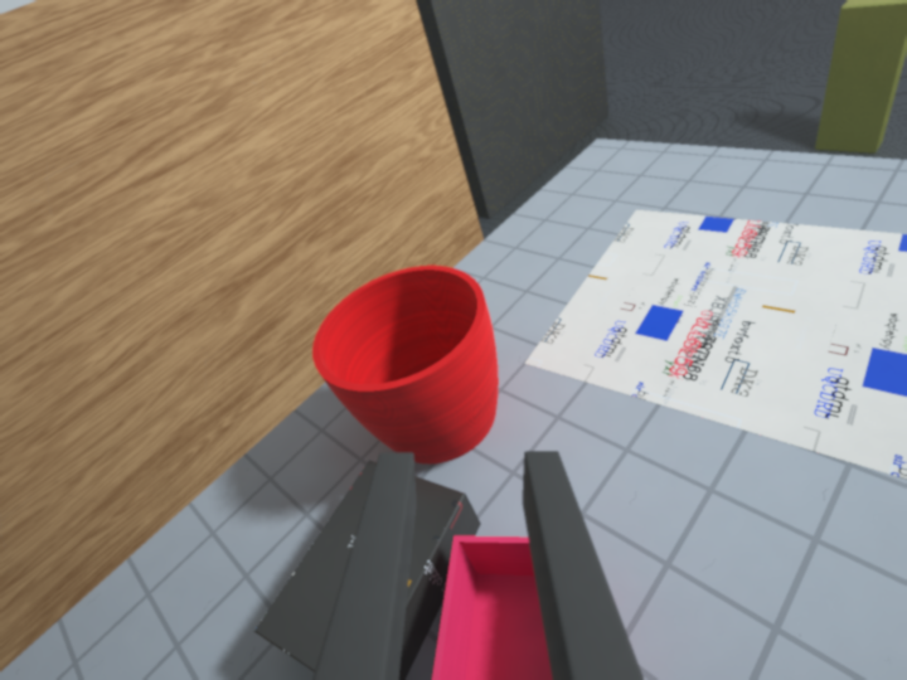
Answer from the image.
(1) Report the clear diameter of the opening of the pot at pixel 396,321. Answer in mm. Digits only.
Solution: 100
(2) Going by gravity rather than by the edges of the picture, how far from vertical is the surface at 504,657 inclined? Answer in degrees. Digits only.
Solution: 90
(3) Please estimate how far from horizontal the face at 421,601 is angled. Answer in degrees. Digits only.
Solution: 90
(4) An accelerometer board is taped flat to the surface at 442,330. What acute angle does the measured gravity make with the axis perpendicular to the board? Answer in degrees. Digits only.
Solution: 80
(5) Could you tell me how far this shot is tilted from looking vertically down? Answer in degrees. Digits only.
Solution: 49
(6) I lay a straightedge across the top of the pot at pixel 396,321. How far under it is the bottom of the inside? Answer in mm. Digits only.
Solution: 91
